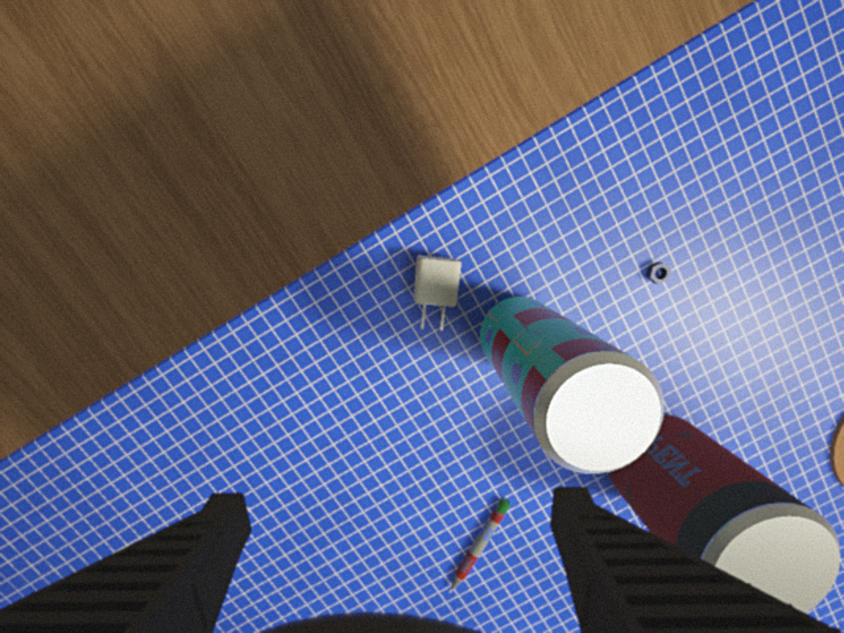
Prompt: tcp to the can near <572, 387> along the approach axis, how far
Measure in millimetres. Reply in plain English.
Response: Along the tool axis, the can near <572, 387> sits beyond the tool tip by 55 millimetres.

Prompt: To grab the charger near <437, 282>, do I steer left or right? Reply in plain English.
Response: Relative to the end effector, the charger near <437, 282> falls on the right.

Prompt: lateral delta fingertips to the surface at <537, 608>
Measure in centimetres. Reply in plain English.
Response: The lateral move that lines the hand up with the surface at <537, 608> is 9.9 centimetres right.

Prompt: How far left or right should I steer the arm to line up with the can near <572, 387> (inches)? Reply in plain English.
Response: The off-center distance of the can near <572, 387> from the gripper centerline is 2.5 inches right.

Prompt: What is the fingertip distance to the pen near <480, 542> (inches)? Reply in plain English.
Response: Measured at the fingertips, my distance to the pen near <480, 542> is 9.7 inches.

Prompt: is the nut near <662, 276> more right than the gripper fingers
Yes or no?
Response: yes

